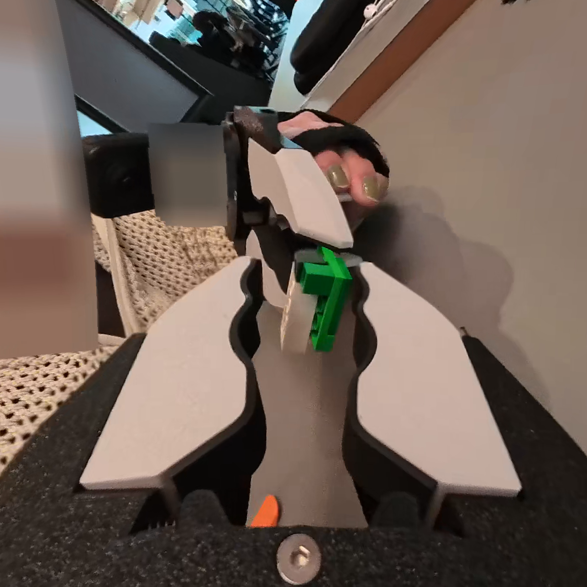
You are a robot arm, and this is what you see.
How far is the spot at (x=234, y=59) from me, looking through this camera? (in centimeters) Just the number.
381.7
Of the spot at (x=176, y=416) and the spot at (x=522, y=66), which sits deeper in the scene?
spot at (x=522, y=66)
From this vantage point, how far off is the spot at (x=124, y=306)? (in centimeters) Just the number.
33.2
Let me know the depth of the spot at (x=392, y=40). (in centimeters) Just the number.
36.2
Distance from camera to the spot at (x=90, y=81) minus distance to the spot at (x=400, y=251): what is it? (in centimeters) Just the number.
33.9
